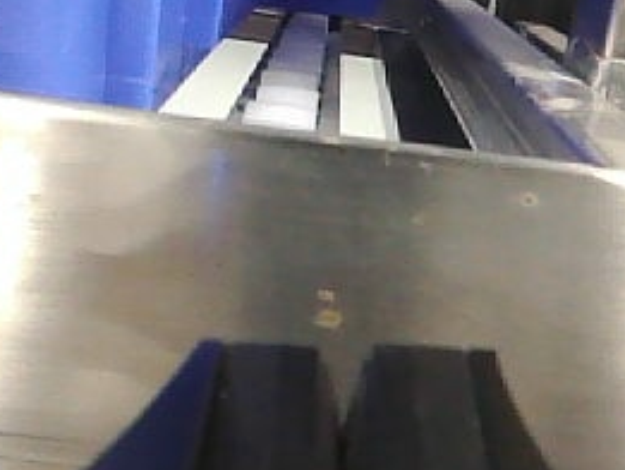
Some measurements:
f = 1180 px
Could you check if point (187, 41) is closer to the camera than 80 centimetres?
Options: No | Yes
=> Yes
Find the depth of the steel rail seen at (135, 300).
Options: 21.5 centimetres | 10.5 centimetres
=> 21.5 centimetres
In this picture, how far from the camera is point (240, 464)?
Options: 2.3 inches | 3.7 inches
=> 3.7 inches
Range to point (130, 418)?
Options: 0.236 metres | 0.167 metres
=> 0.167 metres
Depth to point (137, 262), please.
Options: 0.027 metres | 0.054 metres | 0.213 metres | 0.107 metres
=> 0.213 metres
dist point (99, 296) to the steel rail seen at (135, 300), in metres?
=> 0.007 metres
